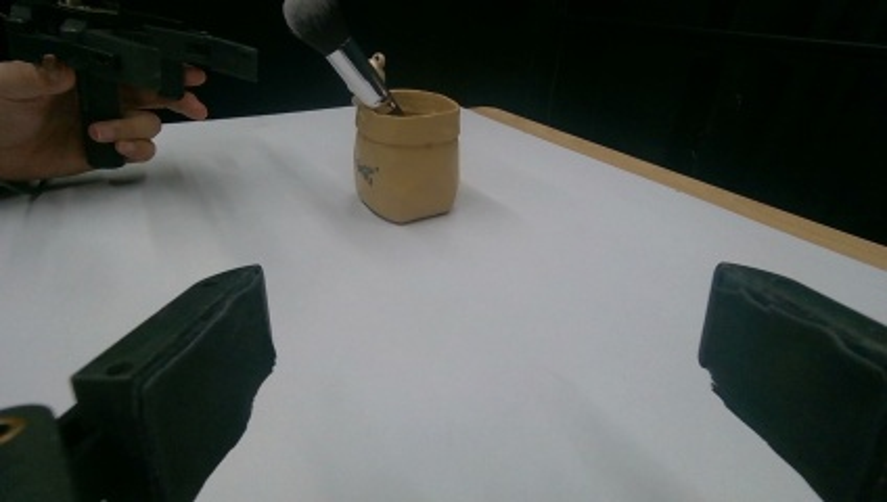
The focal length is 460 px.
The breadth of the small tan cup is about 7 centimetres.
The small tan cup appears at a camera distance of 30 centimetres.
The distance separating the small tan cup at <408, 143> and the makeup brush at <308, 28> is roughly 9 centimetres.
